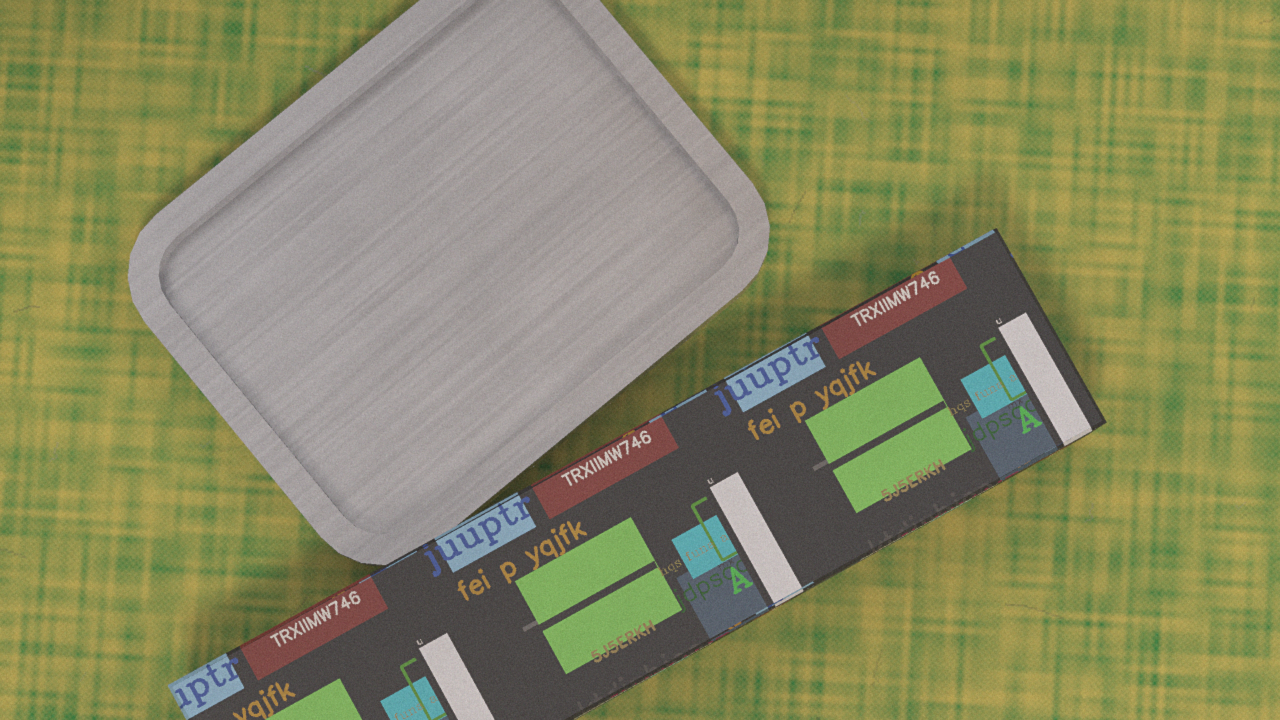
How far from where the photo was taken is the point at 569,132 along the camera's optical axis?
0.868 meters

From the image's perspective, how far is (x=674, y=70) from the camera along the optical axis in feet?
2.864

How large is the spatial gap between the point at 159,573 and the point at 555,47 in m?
0.145

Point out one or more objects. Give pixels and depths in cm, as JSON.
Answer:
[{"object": "tray", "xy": [447, 262], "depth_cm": 86.6}]

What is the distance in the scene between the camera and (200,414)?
2.840ft

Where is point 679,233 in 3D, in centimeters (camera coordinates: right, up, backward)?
(0.9, 2.8, -86.6)

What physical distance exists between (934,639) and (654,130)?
5.03 inches

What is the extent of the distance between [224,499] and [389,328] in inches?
2.05

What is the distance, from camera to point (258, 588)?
862 mm

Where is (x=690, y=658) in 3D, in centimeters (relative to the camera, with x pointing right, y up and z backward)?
(1.1, -6.5, -86.1)

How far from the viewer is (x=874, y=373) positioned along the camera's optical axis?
2.724 ft

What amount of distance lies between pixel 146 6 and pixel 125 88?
0.062 feet

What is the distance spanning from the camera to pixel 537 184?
86.7 centimetres

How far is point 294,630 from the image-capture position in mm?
825

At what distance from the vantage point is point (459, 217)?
86.7cm
